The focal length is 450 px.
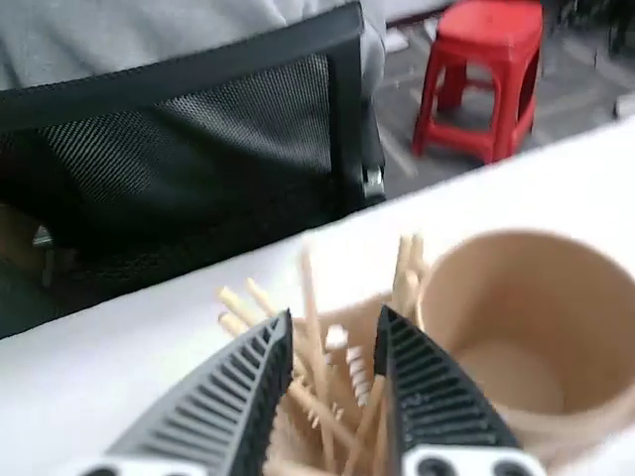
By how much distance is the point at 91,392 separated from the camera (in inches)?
12.96

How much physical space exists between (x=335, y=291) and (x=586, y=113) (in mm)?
1675

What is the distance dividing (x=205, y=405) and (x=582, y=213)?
0.366 m

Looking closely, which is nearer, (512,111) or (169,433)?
(169,433)

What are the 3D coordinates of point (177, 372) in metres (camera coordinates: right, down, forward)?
(-0.094, 0.102, 0.328)

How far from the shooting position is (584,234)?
35.1 centimetres

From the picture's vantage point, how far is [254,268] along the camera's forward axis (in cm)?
37.0

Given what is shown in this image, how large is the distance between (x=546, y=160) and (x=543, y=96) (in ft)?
4.998

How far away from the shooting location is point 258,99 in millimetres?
397

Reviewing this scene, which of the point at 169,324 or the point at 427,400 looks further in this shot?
the point at 169,324

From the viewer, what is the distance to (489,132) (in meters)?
1.442

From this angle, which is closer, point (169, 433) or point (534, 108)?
point (169, 433)

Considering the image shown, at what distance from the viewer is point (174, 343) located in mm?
342

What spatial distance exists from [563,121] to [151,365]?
1.702 metres

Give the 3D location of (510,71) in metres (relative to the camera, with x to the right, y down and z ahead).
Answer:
(0.583, -0.460, 1.299)

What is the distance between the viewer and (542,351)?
7.54 inches

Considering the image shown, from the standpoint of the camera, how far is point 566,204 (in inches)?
14.48

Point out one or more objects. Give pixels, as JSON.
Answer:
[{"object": "cups", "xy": [526, 317]}, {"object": "black chair", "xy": [199, 149]}]
